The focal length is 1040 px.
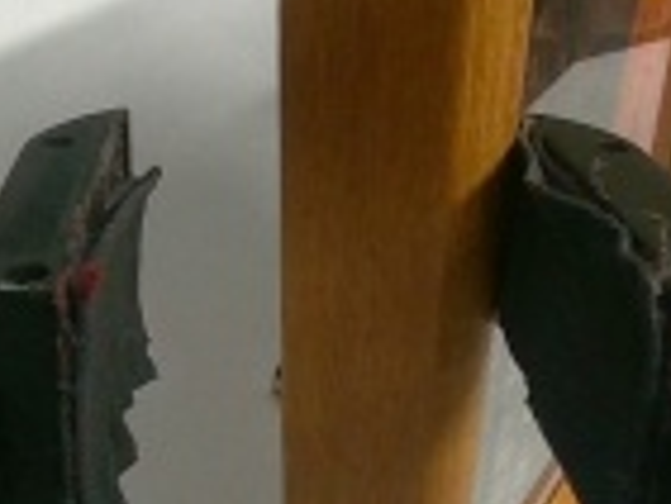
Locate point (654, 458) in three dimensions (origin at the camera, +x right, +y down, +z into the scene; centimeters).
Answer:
(2.3, 1.5, 7.9)

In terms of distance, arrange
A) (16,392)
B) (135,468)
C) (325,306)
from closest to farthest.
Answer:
(16,392)
(325,306)
(135,468)

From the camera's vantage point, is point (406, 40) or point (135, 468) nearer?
point (406, 40)

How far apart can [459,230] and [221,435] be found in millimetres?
120

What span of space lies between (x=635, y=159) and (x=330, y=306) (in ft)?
0.098

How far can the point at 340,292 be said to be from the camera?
96 millimetres

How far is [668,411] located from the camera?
0.253ft

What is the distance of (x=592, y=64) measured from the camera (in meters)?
0.134

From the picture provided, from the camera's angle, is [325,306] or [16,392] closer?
[16,392]

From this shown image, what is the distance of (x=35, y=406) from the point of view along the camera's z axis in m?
0.074

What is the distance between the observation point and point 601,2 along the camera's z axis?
5.07 inches

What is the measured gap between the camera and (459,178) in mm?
86

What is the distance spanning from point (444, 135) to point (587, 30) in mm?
51

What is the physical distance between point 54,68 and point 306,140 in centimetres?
16.5

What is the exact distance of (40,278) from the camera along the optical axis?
74 mm

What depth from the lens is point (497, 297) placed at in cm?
9.9

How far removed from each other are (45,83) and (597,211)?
0.583 ft

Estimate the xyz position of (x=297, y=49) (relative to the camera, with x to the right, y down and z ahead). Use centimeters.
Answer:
(-0.3, -1.7, 8.6)

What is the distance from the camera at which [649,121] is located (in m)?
0.181

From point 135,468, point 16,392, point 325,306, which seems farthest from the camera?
point 135,468

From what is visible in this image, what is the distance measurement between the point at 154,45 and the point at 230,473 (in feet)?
0.380

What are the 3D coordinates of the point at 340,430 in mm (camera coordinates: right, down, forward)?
(0, 17, 104)
